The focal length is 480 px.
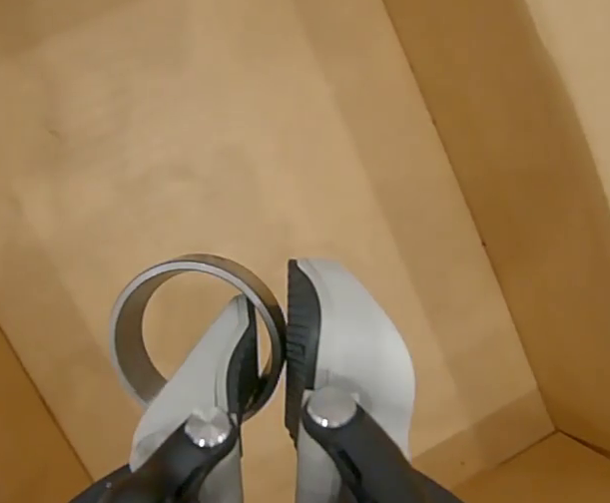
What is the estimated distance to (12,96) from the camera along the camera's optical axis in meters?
0.183

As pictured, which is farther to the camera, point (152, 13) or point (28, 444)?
point (152, 13)

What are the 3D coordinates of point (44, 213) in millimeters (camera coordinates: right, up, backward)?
(-103, 17, -187)

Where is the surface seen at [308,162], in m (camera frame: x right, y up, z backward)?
(0.005, 0.038, -0.209)

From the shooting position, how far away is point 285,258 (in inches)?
8.18

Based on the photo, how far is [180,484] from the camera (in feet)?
0.240

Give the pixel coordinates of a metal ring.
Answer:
(125, 358)

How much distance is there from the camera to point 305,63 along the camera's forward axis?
20.7 centimetres

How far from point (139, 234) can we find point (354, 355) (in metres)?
0.128

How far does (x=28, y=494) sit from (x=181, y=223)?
0.379 feet

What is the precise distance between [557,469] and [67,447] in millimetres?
213

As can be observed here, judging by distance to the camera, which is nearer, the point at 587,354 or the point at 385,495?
the point at 385,495

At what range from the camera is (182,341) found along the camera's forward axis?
200 millimetres

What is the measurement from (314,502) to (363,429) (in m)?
0.017

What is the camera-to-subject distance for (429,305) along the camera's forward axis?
22.1 centimetres

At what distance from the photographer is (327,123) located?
0.210m

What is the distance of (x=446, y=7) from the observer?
0.187 m

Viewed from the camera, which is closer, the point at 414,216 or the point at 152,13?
the point at 152,13
